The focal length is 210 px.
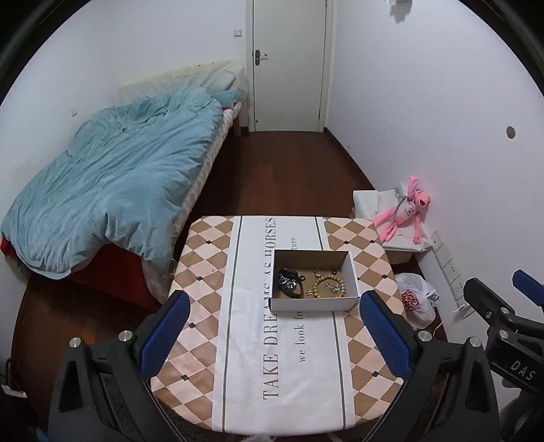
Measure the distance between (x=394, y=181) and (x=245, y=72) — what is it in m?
1.861

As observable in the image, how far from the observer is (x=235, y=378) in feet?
1.062

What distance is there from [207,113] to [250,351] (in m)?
1.303

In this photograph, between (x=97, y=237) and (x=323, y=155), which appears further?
(x=323, y=155)

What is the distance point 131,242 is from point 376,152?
4.995 ft

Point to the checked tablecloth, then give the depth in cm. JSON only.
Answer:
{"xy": [211, 272], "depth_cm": 49.4}

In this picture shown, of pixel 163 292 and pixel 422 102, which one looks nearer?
pixel 163 292

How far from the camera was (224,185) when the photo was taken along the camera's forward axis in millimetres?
1529

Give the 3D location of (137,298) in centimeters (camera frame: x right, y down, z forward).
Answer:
(-47.9, 23.6, 59.2)

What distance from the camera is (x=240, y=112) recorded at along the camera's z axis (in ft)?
7.089

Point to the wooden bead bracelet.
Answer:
(328,284)

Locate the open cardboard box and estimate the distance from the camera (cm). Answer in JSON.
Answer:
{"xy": [315, 299], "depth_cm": 37.8}

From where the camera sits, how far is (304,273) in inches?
19.51

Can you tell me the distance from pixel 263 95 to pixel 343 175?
1.333m

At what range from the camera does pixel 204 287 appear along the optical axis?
46.4 centimetres

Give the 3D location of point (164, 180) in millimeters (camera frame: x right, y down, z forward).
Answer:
(-332, -155, 557)

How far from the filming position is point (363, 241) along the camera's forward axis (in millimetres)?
570

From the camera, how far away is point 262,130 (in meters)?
2.373

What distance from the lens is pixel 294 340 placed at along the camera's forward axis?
0.383 metres

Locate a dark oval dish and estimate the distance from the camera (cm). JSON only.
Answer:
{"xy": [289, 284], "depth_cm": 46.6}

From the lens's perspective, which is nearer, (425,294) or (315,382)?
(315,382)
